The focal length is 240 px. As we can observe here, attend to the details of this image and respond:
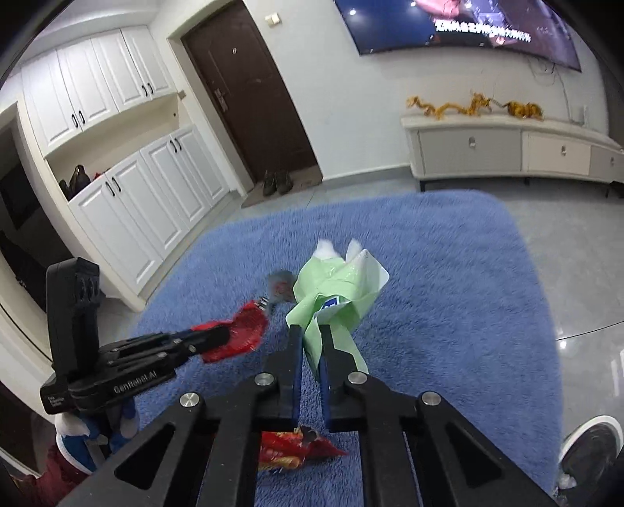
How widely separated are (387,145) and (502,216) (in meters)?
1.245

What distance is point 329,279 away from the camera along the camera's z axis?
150mm

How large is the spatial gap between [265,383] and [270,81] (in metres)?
2.243

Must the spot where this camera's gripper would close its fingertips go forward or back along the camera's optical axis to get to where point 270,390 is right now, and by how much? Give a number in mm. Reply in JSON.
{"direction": "back", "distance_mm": 55}

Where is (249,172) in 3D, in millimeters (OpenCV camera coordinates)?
(-611, -1019, 2281)

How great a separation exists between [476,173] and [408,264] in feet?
3.690

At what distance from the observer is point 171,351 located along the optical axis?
0.146 meters

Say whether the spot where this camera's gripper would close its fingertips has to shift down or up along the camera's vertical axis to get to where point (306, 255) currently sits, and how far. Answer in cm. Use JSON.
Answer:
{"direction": "up", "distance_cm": 5.7}

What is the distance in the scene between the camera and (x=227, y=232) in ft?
1.547

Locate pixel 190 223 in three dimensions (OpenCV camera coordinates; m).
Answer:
(-0.986, -0.400, 1.822)

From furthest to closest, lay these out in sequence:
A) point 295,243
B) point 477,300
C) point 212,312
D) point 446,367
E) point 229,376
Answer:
point 295,243, point 212,312, point 229,376, point 477,300, point 446,367

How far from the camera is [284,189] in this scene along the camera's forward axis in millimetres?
1826

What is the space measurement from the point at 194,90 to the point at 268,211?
4.688 ft

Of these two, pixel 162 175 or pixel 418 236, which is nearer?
pixel 418 236

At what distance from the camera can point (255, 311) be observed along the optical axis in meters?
0.205

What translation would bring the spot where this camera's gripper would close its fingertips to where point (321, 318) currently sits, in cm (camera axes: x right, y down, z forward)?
(0.6, -1.1, -0.2)

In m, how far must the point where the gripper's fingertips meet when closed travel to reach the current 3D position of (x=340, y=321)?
0.019

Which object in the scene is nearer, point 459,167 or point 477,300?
point 477,300

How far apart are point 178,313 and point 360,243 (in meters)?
0.289

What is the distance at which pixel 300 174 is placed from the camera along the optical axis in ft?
6.733

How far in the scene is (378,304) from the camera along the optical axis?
0.713 ft

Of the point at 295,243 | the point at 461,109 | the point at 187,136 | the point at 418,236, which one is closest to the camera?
the point at 418,236

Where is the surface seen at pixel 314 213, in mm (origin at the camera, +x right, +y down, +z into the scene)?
(10, -94, 385)

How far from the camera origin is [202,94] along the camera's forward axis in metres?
1.635

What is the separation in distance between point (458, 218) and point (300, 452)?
297 mm

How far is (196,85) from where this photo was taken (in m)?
1.550

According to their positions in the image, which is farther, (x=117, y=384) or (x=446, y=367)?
(x=446, y=367)
